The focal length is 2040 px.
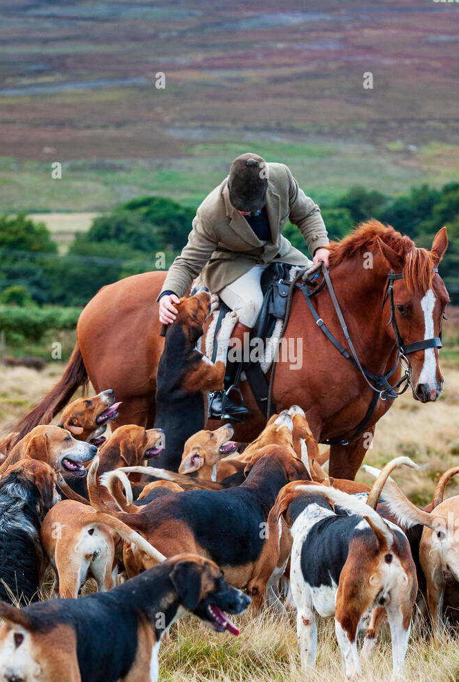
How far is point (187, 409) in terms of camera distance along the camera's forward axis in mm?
15977

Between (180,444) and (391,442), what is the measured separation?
17226 mm

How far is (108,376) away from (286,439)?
5.48m

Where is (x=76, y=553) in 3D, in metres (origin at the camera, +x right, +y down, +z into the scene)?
(-0.87, 1.21, 11.56)

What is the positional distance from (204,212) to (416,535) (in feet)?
16.1

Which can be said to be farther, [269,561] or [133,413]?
[133,413]

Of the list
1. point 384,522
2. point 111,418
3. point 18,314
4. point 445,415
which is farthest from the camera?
point 18,314

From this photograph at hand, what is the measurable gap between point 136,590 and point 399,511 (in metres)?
3.40

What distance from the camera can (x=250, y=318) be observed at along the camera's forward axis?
1682 cm

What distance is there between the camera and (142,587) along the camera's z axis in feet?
29.0

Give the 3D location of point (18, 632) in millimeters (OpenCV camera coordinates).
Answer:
(-795, 1098, 7662)

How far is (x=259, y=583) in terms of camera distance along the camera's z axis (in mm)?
12525

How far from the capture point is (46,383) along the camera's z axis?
50983mm

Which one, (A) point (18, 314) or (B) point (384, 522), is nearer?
(B) point (384, 522)

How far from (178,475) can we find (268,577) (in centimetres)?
113

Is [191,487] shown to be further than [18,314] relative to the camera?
No

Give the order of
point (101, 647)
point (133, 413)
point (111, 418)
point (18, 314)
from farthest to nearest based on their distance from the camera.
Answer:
point (18, 314) → point (133, 413) → point (111, 418) → point (101, 647)

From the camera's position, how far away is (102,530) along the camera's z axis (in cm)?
1160

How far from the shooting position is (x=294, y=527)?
40.0 ft

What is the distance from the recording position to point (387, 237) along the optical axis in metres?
15.9

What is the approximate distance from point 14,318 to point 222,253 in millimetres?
60242

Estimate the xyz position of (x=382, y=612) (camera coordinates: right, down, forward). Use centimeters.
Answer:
(91, 162, 1213)

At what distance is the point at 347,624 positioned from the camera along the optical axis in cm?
1064
